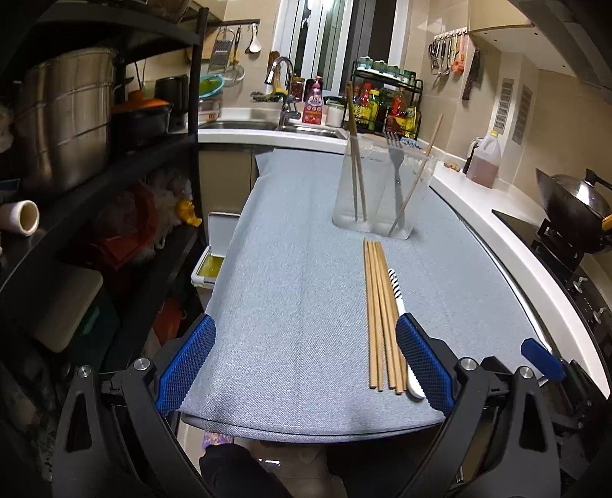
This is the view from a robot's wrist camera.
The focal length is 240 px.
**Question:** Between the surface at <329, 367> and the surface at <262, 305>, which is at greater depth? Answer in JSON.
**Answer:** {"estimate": "surface at <262, 305>"}

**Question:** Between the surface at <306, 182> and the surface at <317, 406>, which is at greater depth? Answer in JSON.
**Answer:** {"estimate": "surface at <306, 182>"}

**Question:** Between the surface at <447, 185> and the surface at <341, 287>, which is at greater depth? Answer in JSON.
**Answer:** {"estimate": "surface at <447, 185>"}

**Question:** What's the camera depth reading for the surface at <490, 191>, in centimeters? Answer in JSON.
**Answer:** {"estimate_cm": 70.8}

